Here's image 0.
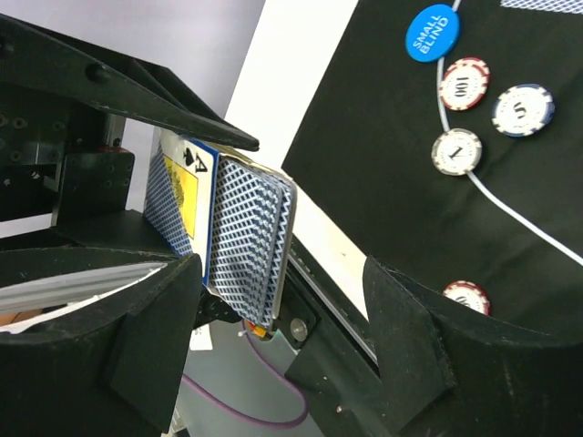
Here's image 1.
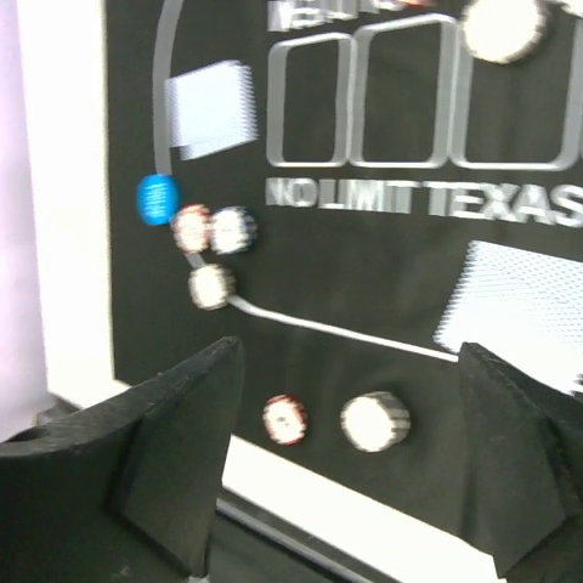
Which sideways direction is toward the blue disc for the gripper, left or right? left
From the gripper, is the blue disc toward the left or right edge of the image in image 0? right
